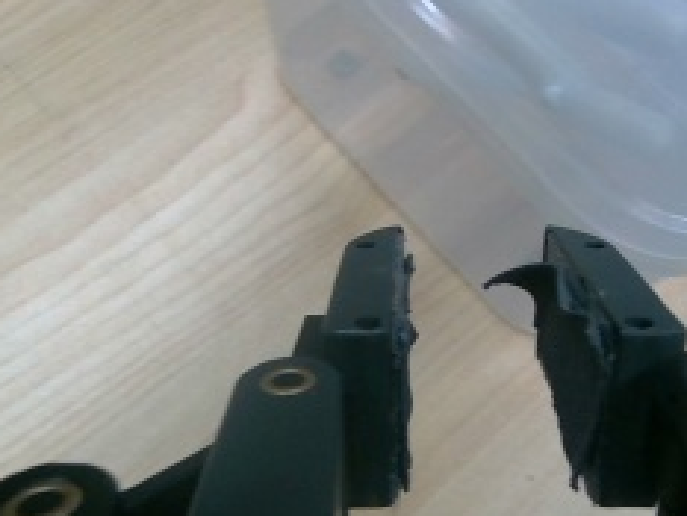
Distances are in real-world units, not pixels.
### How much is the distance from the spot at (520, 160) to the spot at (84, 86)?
19.6 centimetres

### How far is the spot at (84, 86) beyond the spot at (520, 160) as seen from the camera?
12.5 centimetres

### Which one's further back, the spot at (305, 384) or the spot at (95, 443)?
the spot at (95, 443)

